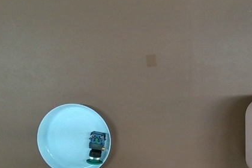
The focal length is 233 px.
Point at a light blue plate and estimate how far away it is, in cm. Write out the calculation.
Location: (62, 136)
Endpoints: (36, 140), (111, 140)
Size in pixels = 111 - 36 = 75 px
True size: about 18.7 cm
Distance from the camera = focal length * true size / size in pixels = 233 * 18.7 / 75 = 58.1 cm
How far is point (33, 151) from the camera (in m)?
0.601
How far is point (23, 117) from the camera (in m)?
0.590
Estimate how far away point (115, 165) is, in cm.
60.3
